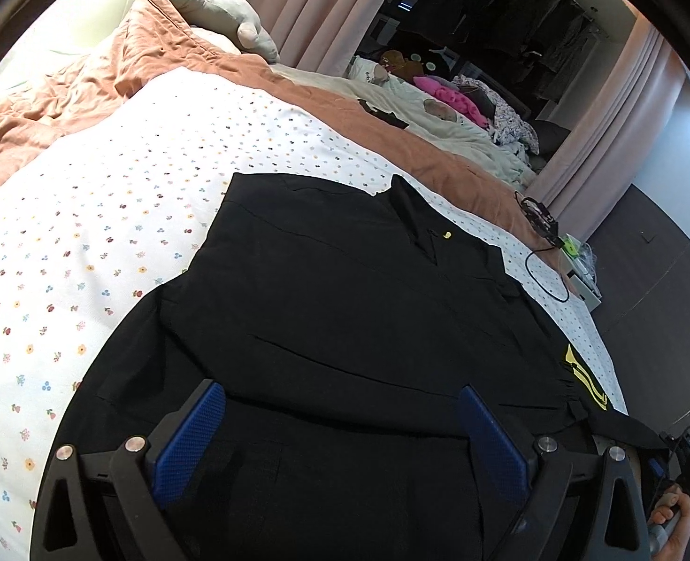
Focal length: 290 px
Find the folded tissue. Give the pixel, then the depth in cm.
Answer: no folded tissue in this image
At which pixel can you see a large black garment, and how far away, in cm?
Answer: column 341, row 322, 21.4 centimetres
